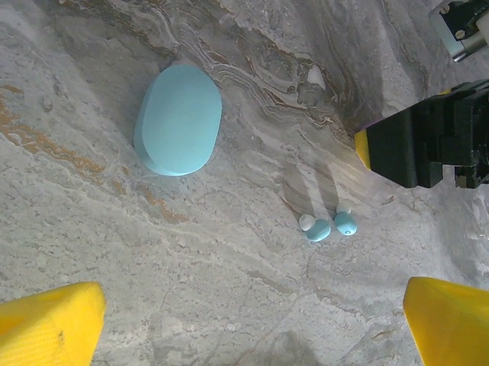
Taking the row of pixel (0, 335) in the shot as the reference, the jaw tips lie above it.
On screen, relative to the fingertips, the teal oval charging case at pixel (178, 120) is higher.
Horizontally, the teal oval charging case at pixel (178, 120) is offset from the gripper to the left.
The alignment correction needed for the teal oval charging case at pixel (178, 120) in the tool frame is 0.038 meters to the left and 0.035 meters up.
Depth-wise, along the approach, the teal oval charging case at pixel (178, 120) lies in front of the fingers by 0.082 meters.
